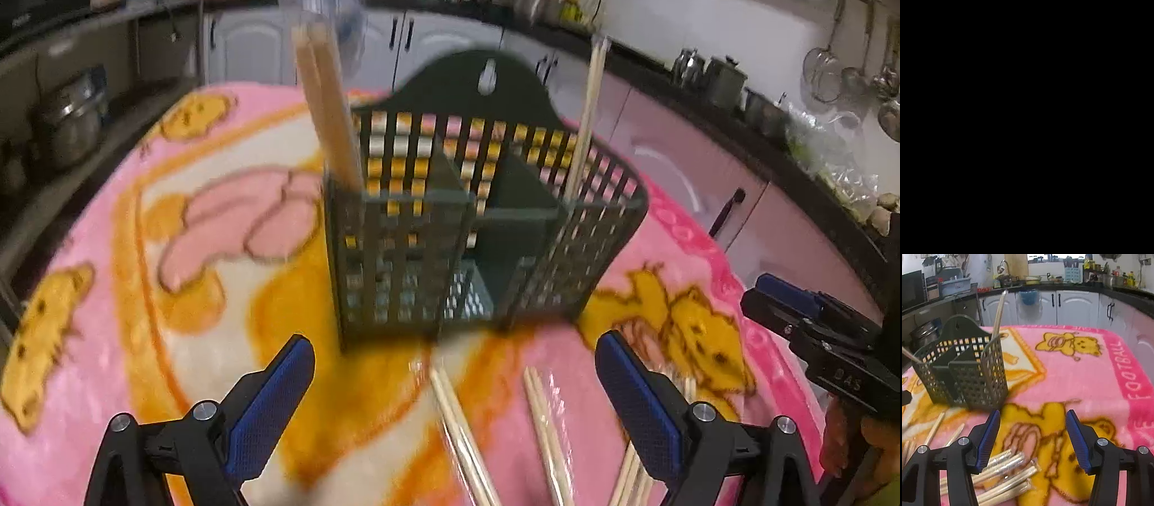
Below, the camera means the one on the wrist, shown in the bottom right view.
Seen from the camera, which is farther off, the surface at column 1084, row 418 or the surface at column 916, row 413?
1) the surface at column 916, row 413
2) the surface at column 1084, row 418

1

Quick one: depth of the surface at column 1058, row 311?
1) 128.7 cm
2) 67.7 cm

1

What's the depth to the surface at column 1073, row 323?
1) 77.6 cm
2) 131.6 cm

2

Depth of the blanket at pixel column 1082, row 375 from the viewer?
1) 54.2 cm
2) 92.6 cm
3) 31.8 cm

3

